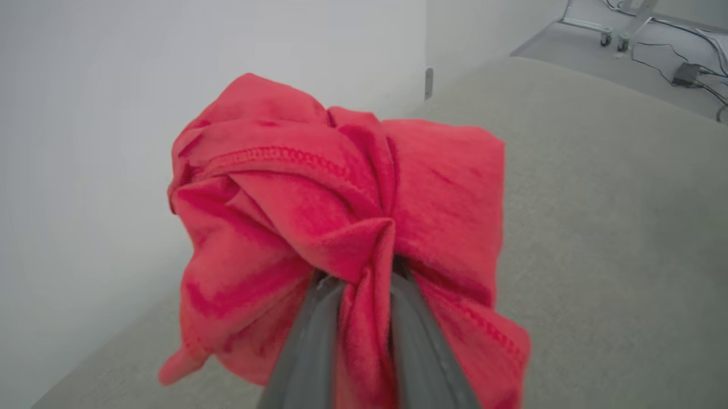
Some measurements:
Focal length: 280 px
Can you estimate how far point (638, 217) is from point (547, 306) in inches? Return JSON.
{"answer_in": 6.6}
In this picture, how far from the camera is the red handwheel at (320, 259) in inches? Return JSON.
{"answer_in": null}
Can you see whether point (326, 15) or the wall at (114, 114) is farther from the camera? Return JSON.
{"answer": "point (326, 15)"}
